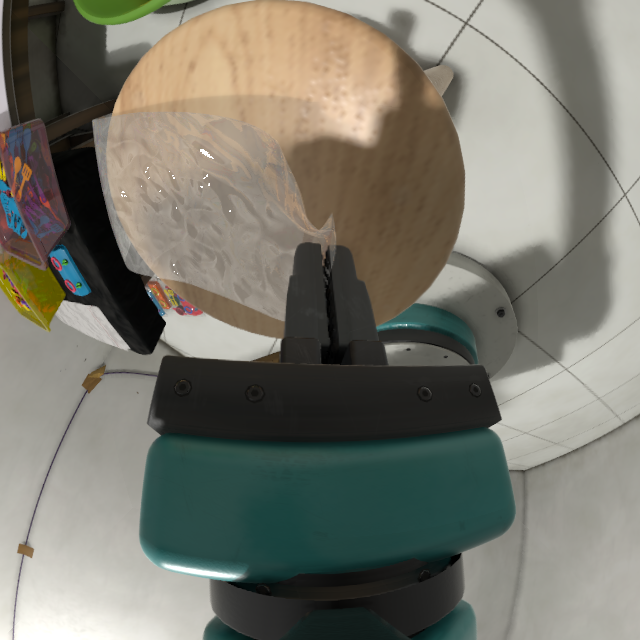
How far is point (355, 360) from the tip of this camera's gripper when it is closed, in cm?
6.2

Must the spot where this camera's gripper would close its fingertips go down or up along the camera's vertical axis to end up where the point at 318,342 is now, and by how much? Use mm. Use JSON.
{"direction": "down", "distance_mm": 27}

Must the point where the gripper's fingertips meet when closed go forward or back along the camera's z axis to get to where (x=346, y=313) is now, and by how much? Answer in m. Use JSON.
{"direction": "back", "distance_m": 0.039}

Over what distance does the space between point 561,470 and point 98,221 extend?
2365mm

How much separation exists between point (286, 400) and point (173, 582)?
124.6cm

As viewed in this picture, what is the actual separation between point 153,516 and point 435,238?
167 mm

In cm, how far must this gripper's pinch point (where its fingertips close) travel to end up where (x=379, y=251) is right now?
5.2

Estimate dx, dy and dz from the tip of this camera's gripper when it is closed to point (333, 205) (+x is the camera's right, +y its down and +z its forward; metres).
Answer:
(0.008, -0.043, 0.016)

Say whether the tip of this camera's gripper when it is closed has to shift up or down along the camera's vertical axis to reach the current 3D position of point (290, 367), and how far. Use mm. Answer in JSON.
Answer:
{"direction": "down", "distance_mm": 33}

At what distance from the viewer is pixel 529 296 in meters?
0.476

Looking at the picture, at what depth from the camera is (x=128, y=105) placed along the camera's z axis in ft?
0.345

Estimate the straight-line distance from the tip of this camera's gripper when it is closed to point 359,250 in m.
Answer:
0.047

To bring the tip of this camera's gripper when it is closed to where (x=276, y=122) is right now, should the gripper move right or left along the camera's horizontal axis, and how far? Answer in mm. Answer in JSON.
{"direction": "left", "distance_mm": 21}

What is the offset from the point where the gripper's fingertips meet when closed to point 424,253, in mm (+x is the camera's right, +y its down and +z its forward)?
(62, -18, 23)

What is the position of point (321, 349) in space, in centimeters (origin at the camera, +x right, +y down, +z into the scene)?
(0.0, 0.9, 8.4)

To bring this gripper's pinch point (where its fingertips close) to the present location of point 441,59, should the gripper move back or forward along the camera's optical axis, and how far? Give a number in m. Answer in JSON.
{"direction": "forward", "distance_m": 0.098}

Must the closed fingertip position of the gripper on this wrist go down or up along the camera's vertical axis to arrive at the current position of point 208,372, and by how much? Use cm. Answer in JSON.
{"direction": "down", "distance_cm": 3.4}

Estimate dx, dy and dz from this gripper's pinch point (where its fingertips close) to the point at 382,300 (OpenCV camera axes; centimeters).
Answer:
(4.4, 0.7, 5.9)

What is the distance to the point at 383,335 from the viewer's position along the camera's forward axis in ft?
1.630

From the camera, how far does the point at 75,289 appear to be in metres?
0.353
